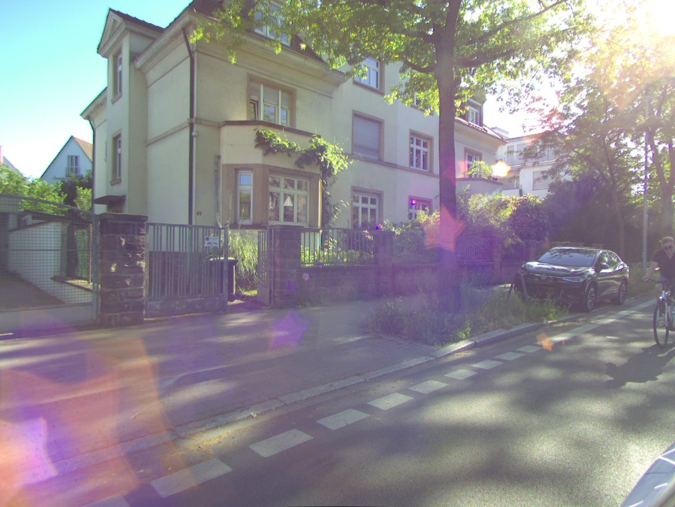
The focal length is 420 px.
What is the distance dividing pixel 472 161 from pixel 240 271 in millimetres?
17919

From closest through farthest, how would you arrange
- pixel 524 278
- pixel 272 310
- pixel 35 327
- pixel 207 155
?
pixel 35 327 → pixel 272 310 → pixel 524 278 → pixel 207 155

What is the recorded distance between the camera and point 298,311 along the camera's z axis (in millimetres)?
8670

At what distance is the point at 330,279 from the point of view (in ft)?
33.5

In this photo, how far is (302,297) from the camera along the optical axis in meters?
9.59

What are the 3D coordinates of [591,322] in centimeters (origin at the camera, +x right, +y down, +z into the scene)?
(541, 141, 895)

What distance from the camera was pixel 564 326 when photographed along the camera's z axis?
8594mm

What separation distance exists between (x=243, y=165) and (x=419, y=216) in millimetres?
8736

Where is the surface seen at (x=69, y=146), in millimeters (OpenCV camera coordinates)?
(-33931, -13068, 52833)

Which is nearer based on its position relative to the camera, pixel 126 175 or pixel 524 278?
pixel 524 278

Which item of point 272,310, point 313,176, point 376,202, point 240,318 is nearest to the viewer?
point 240,318

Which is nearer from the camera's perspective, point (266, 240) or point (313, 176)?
point (266, 240)

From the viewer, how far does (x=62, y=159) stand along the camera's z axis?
2081 inches

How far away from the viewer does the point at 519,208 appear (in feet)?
79.4

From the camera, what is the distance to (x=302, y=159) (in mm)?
14195

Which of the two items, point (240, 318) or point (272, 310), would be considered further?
point (272, 310)

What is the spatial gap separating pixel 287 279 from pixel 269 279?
0.41m

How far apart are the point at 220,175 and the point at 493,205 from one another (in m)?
14.4

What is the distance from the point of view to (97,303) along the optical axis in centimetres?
690

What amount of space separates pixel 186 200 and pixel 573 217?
926 inches

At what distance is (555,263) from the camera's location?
1135 centimetres

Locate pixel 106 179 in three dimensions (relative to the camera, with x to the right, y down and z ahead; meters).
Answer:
(-9.80, -3.02, 17.73)

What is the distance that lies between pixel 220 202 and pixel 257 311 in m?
6.11
